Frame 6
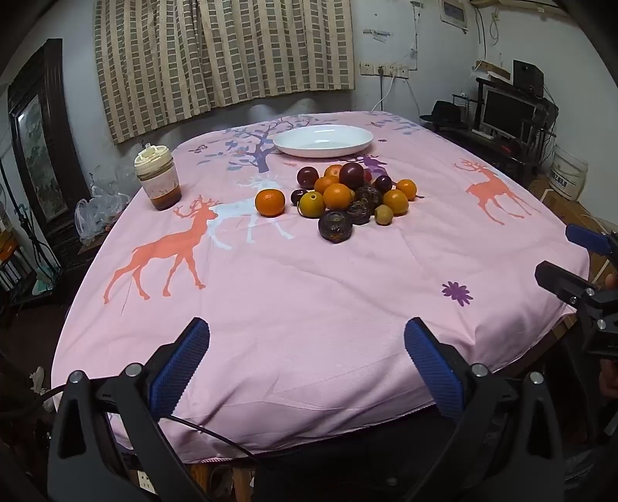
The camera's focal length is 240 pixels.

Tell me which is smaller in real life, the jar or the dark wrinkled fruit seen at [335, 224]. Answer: the dark wrinkled fruit
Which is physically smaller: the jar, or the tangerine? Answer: the tangerine
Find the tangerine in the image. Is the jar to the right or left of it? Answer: left
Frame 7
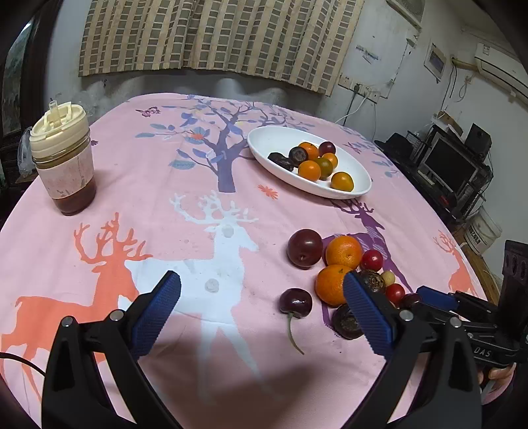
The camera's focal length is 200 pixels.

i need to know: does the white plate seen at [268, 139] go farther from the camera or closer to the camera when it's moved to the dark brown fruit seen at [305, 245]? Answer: closer
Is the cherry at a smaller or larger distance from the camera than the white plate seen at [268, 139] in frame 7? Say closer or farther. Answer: closer
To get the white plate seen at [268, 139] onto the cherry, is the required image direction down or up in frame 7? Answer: down
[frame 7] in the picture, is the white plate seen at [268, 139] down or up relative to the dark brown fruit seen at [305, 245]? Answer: up
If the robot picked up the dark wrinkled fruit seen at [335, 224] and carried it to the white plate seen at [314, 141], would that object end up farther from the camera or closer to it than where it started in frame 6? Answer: farther
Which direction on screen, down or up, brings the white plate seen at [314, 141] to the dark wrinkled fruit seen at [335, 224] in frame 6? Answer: down
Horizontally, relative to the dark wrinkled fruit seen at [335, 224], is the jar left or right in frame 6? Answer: left
